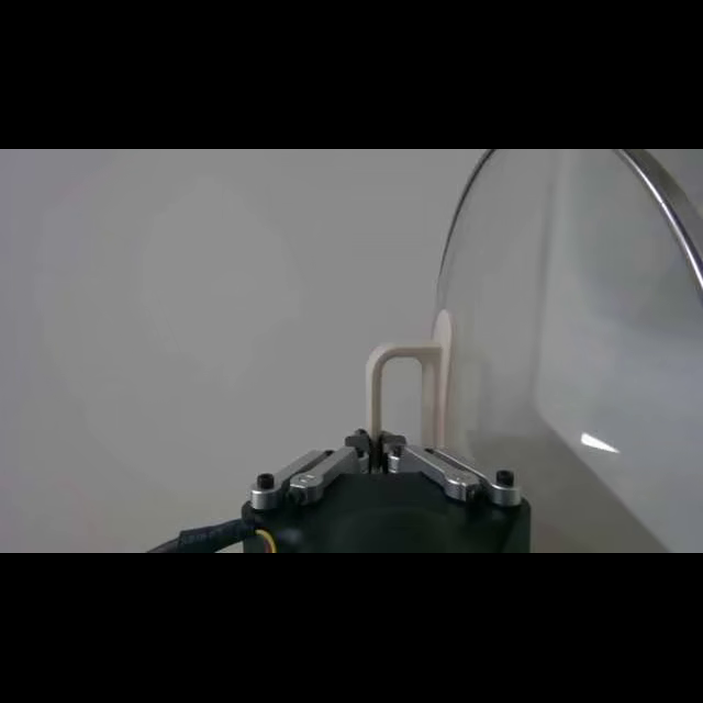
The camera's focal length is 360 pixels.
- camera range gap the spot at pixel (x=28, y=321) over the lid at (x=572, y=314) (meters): 0.160
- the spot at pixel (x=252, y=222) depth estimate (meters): 0.548
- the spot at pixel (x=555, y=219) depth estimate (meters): 0.493
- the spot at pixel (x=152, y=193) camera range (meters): 0.555
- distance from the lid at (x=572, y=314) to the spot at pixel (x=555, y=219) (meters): 0.139
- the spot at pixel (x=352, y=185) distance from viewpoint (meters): 0.523
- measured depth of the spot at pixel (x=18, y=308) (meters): 0.611
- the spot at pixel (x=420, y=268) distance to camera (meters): 0.549
